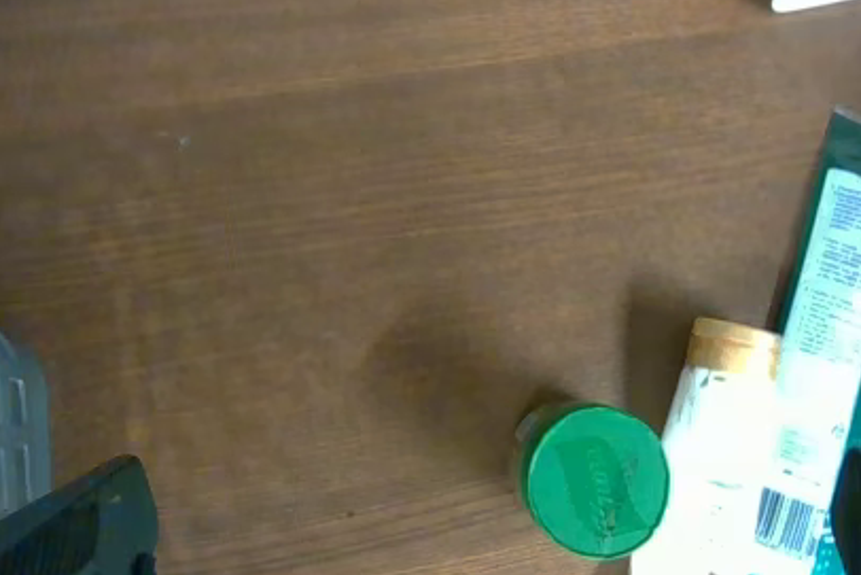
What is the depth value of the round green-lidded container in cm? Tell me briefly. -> Close to 30.8 cm.
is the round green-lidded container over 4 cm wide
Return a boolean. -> True
